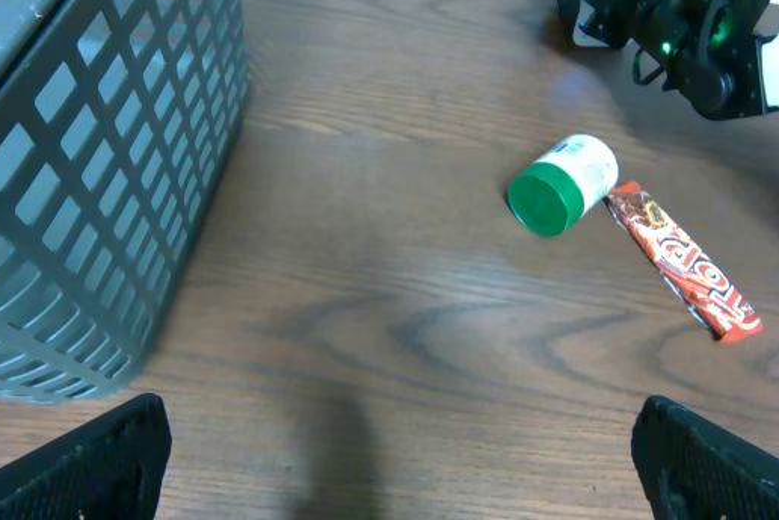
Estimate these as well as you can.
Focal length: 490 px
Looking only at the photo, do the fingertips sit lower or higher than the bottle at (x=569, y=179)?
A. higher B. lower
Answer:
B
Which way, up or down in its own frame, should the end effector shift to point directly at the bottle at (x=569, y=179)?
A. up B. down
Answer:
B
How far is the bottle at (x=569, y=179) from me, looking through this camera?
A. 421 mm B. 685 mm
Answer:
A
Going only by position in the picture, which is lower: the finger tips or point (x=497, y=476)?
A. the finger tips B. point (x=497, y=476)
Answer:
B
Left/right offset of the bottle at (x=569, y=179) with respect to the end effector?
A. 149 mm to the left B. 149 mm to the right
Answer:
B
